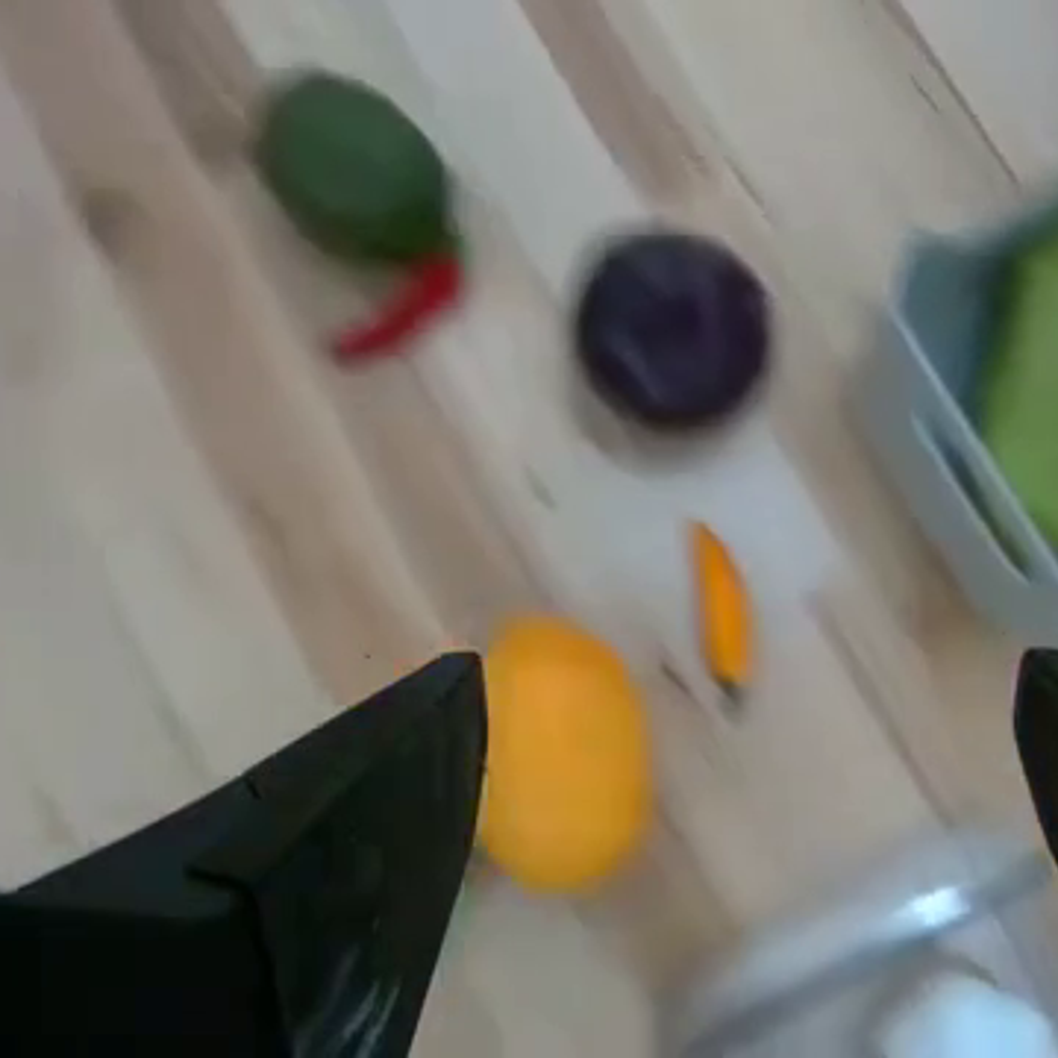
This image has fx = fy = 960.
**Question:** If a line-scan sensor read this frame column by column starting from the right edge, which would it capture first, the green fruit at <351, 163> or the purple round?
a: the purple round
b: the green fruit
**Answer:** a: the purple round

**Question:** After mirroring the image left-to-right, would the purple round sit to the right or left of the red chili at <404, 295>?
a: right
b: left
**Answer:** b: left

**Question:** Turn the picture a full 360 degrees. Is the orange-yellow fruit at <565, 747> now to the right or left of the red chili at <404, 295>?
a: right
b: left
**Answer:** a: right

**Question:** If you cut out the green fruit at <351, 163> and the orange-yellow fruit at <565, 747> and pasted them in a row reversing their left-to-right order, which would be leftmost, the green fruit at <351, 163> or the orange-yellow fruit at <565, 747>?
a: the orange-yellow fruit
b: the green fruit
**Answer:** a: the orange-yellow fruit

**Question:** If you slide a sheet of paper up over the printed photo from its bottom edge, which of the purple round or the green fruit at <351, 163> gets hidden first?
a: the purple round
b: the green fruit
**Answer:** a: the purple round

